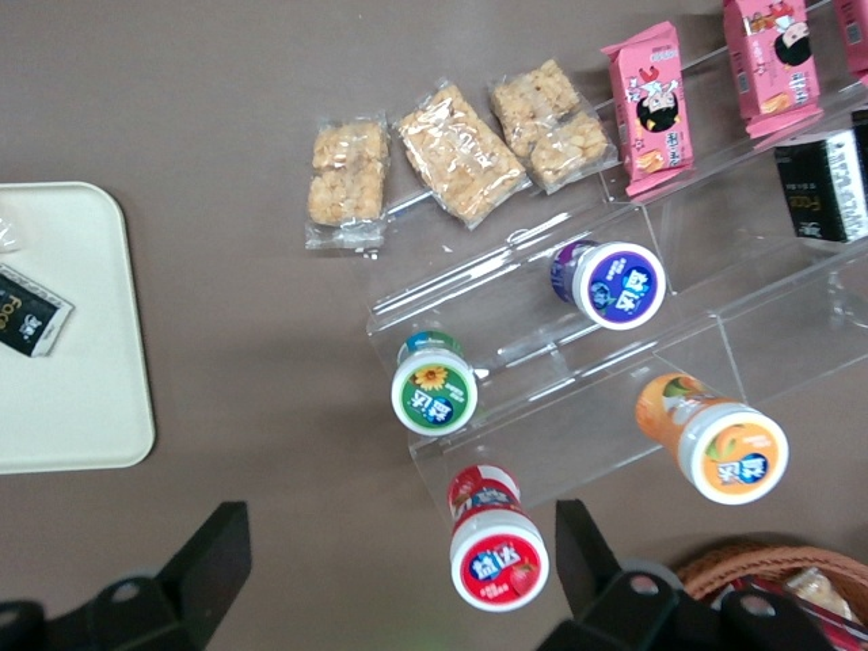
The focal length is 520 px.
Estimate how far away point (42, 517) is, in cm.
51.6
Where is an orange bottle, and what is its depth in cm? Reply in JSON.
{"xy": [727, 450], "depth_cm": 28.2}
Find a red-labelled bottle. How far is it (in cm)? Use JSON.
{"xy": [497, 556], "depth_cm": 28.7}
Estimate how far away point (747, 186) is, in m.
0.487
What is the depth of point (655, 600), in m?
0.091
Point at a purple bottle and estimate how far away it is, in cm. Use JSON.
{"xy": [619, 285], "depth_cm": 32.4}
